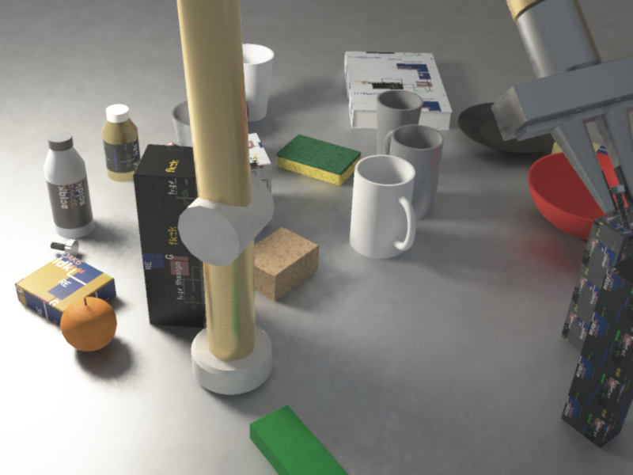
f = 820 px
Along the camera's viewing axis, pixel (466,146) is 131.1 cm out.
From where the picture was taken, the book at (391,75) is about 144.2 cm away.
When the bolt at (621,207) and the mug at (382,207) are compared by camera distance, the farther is the mug.
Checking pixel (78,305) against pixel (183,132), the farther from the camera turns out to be pixel (183,132).
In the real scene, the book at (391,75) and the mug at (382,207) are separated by 49.7 cm, point to point.
